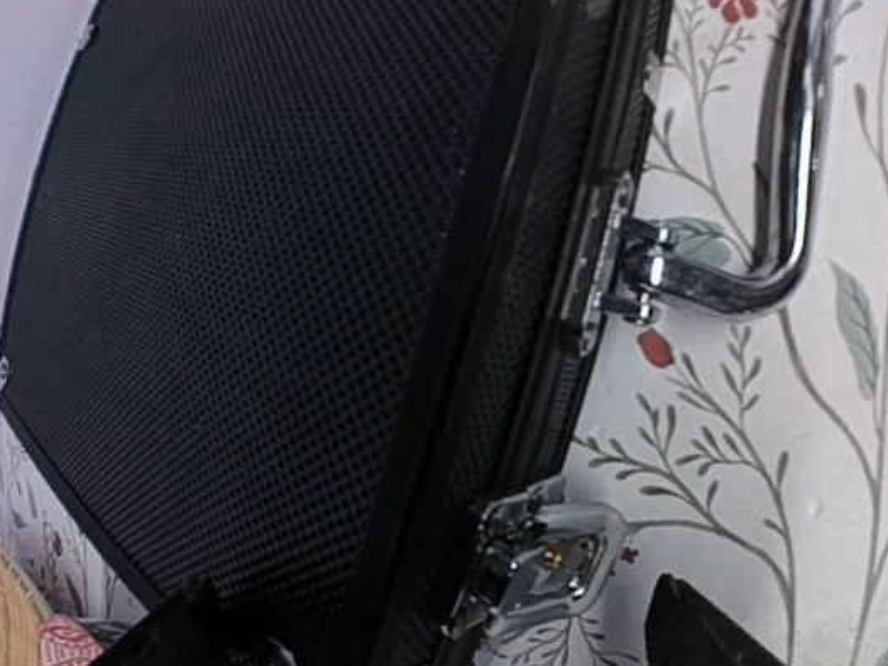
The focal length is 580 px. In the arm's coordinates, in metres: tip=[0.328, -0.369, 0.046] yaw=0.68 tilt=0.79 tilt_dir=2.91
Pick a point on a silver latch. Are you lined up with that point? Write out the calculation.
Silver latch: pixel (550, 562)
Spot straight below the gripper: (436, 616)
Error right in the picture ≈ 0.017 m
Error up in the picture ≈ 0.010 m
Picture right, in the arm's axes = (cos(yaw), sin(yaw)) = (cos(0.68), sin(0.68)) = (0.778, 0.629)
Picture up, in the arm's axes = (-sin(yaw), cos(yaw)) = (-0.629, 0.778)
Move = error right · picture right + error up · picture up = 0.017 · (0.778, 0.629) + 0.010 · (-0.629, 0.778) = (0.007, 0.018) m
Target = tip + move = (0.328, -0.369) + (0.007, 0.018) = (0.335, -0.351) m
Distance to move = √(0.007² + 0.018²) = 0.019 m
Lined up (within 0.02 m)? 0.019 < 0.02, so yes
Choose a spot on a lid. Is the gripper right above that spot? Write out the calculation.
Lid: pixel (271, 266)
Spot straight below the gripper: (436, 616)
Error right in the picture ≈ -0.020 m
Error up in the picture ≈ 0.061 m
Picture right, in the arm's axes = (cos(yaw), sin(yaw)) = (cos(0.68), sin(0.68)) = (0.778, 0.629)
Picture up, in the arm's axes = (-sin(yaw), cos(yaw)) = (-0.629, 0.778)
Move = error right · picture right + error up · picture up = -0.020 · (0.778, 0.629) + 0.061 · (-0.629, 0.778) = (-0.054, 0.035) m
Target = tip + move = (0.328, -0.369) + (-0.054, 0.035) = (0.274, -0.334) m
Distance to move = √((-0.054)² + 0.035²) = 0.064 m
Lined up (within 0.02 m)? 0.064 ≥ 0.02, so no
